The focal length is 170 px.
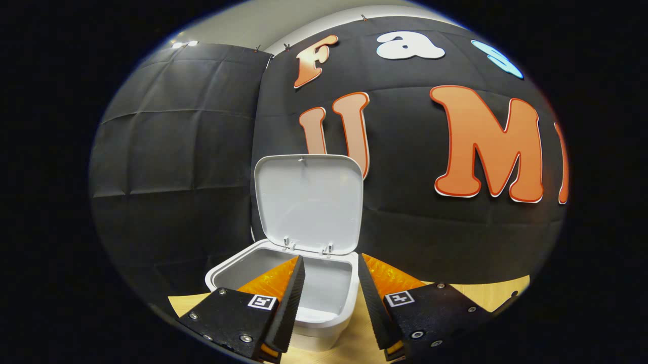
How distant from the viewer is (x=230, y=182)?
23.94 inches

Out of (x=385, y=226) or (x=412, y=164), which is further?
(x=385, y=226)

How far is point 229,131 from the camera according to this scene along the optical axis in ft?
2.060

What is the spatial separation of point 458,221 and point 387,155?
0.277 m

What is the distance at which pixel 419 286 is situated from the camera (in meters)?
0.071

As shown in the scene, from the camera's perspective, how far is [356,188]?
0.248 m

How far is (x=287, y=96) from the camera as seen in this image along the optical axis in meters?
0.600

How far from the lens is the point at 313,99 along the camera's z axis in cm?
52.0

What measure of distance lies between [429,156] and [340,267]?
13.34 inches

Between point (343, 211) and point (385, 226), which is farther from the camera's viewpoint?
point (385, 226)

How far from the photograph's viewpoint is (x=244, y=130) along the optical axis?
63.9cm

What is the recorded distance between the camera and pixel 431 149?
12.46 inches

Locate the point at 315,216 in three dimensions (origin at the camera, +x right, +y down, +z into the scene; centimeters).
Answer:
(-1.6, 5.8, 27.1)

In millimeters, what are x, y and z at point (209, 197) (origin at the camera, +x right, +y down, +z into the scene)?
(-551, 61, 628)

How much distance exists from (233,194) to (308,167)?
1.675 ft

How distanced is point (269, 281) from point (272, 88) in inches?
33.85

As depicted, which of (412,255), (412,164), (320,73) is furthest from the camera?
(320,73)
